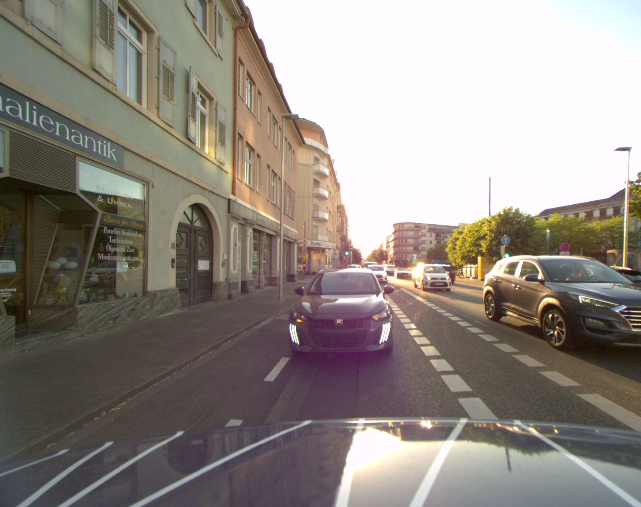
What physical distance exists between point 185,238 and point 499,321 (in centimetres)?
927

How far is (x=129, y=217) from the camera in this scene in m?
7.86

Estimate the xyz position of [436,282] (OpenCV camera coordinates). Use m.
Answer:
(6.51, 1.63, 16.04)

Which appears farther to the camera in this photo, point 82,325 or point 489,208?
point 489,208

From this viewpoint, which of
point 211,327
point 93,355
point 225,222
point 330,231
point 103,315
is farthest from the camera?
point 330,231

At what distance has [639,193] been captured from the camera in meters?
14.8

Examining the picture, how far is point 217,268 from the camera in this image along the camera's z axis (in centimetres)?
1152

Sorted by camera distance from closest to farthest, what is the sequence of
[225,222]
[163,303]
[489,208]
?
[163,303] < [225,222] < [489,208]

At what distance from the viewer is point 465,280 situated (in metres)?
30.4

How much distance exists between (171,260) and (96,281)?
1.64 metres

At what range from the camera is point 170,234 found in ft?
28.8

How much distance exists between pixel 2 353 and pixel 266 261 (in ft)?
46.2

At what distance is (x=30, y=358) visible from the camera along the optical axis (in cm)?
526

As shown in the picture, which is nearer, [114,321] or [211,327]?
[114,321]

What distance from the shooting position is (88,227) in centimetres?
644

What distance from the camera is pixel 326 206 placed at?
43.3m

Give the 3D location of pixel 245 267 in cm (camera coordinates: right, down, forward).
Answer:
(-314, 65, 1384)

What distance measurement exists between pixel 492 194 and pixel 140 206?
3179cm

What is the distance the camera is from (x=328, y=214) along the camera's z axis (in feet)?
140

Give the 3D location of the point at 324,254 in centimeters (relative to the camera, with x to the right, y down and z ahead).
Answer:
(90, 24, 4306)

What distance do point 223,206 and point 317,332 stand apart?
872 centimetres

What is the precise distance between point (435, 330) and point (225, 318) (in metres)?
5.72

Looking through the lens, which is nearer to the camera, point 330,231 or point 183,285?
point 183,285
